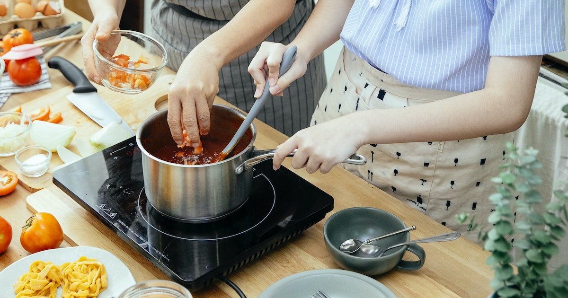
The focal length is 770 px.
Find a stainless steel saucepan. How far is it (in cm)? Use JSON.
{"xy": [201, 179], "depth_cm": 105.1}
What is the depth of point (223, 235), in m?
1.100
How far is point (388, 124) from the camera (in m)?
1.122
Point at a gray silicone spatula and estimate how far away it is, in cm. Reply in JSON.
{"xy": [258, 105], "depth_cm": 113.8}
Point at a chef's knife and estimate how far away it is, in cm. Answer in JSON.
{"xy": [87, 94], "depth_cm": 146.9}
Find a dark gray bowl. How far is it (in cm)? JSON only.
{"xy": [365, 231], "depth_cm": 113.5}
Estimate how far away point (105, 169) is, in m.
1.215
